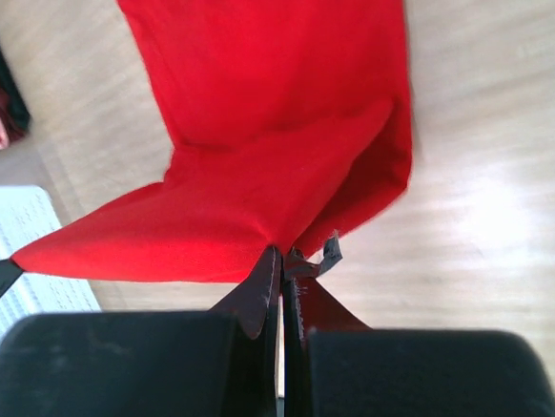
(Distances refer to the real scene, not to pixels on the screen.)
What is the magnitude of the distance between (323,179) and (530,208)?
0.519 ft

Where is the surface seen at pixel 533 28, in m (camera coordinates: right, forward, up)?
(0.154, 0.217, 0.108)

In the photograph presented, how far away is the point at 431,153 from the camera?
0.27m

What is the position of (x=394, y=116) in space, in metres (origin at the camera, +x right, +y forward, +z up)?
(0.085, 0.270, 0.067)

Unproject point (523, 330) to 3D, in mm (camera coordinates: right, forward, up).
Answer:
(189, 278, -94)

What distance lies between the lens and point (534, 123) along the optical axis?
23.2cm

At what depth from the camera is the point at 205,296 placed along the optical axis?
47.6cm

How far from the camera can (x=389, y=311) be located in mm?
337

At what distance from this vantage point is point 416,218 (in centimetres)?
29.5

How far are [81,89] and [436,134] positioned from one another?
0.42 m

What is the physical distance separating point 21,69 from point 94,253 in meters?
0.44

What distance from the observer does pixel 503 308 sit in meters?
0.28

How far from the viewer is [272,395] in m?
0.07

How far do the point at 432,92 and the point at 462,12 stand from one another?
5.1 cm

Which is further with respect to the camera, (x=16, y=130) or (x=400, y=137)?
(x=16, y=130)

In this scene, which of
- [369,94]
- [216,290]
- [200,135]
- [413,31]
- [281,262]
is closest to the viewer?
[281,262]

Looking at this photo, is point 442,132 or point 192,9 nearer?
point 442,132

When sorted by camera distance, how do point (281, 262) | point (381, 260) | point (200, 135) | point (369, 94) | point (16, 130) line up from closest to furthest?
point (281, 262) → point (369, 94) → point (381, 260) → point (200, 135) → point (16, 130)

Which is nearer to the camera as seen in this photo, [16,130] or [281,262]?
[281,262]

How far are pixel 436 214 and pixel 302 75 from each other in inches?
5.96

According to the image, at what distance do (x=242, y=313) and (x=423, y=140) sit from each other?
0.770 ft

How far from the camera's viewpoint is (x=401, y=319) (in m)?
0.33

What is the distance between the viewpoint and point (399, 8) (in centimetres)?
24.8
